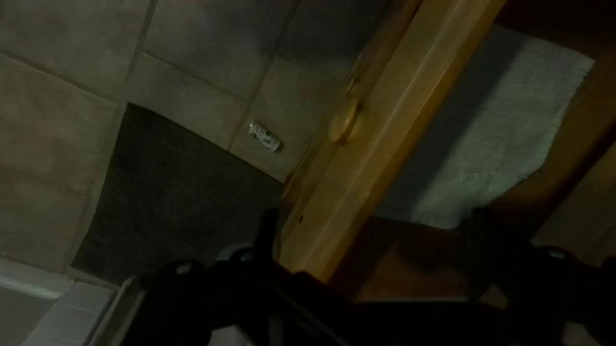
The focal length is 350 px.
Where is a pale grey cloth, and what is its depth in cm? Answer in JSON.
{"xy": [482, 149], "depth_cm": 40.4}
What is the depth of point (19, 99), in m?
0.936
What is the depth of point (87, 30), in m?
0.888
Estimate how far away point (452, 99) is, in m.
0.382
